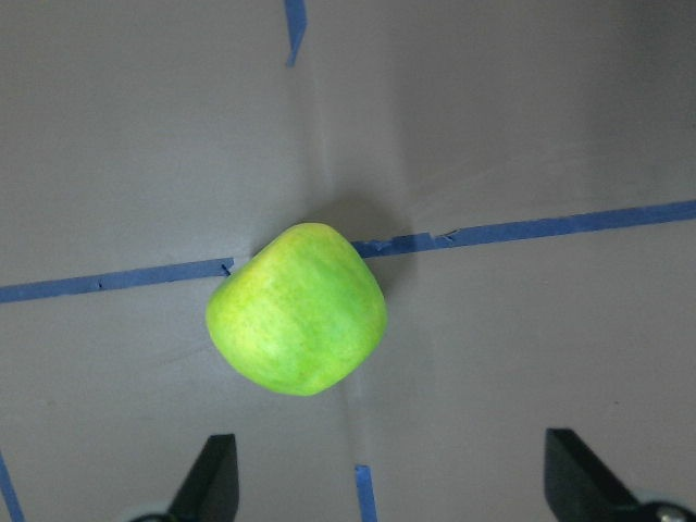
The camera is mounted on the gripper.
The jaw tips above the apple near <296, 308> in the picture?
No.
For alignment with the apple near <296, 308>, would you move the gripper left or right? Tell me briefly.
left
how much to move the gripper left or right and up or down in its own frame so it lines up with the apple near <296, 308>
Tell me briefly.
Shift 36 mm left and 30 mm up.
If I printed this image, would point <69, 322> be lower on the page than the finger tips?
No.
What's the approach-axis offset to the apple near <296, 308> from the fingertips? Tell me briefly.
Roughly 64 mm.
